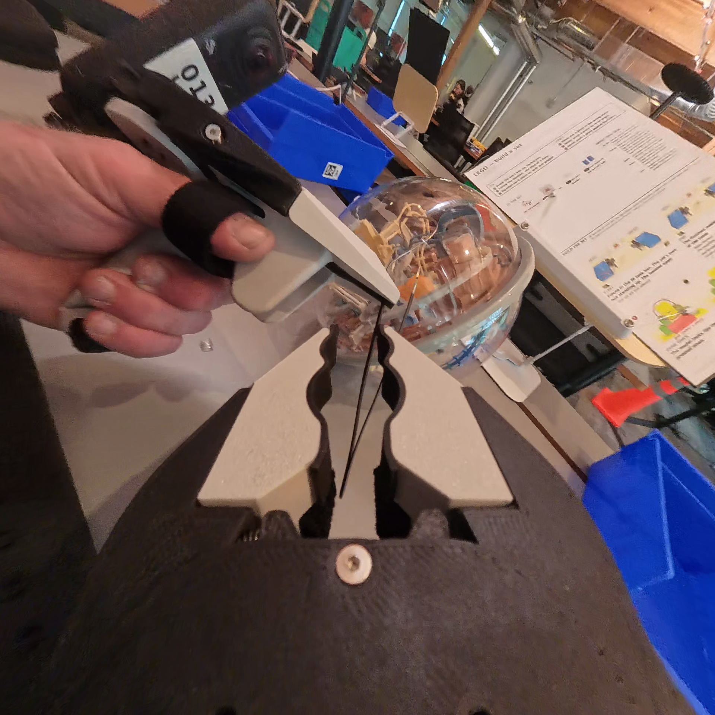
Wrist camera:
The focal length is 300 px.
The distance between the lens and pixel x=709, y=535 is 40.8 cm.
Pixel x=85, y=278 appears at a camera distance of 12.9 cm.
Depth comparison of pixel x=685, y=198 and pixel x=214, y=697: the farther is pixel x=685, y=198.
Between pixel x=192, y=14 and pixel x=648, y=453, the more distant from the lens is pixel x=648, y=453.
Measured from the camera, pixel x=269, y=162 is 12.1 cm away.
